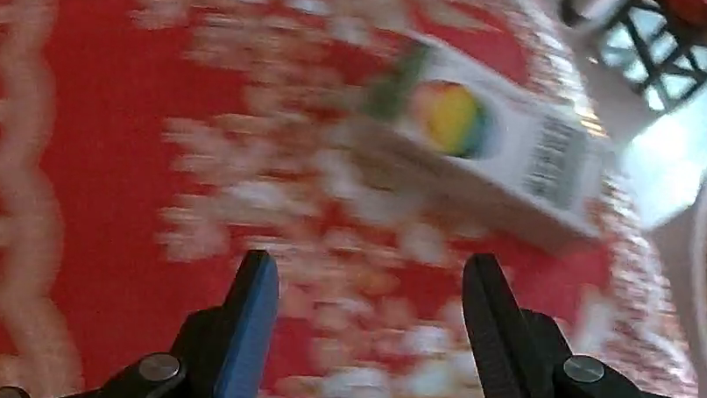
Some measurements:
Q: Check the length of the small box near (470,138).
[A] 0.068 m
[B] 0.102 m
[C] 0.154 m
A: B
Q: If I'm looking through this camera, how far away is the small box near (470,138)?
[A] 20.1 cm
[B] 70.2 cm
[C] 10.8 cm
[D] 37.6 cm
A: A
